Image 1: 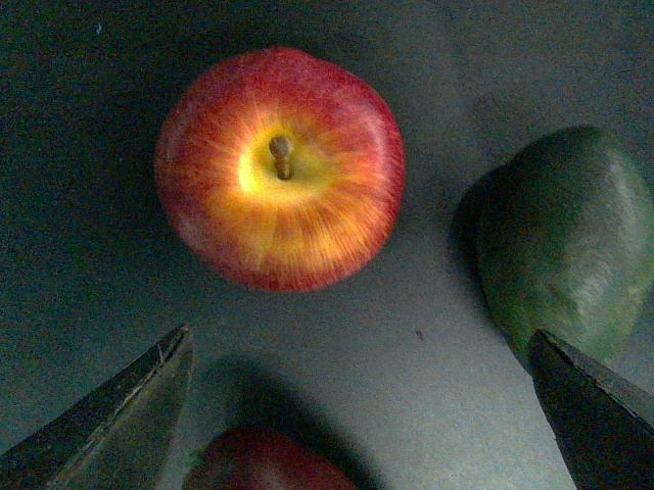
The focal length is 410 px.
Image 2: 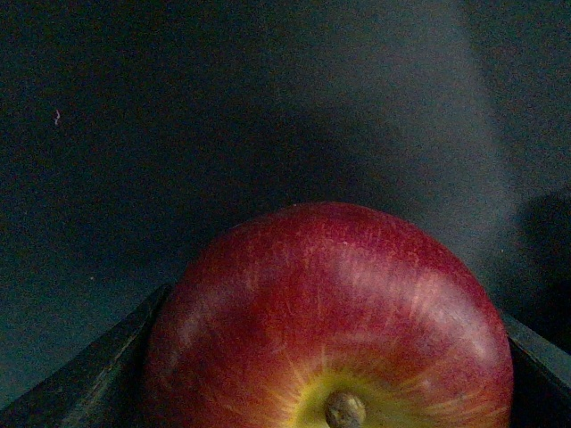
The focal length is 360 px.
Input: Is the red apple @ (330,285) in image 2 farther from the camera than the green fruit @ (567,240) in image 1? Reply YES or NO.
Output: NO
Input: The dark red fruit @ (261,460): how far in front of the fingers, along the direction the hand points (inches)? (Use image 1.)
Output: 0.6
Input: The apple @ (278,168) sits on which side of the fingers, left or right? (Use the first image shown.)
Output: left
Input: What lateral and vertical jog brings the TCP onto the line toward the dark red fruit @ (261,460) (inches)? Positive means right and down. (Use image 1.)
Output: -1.3, +2.9
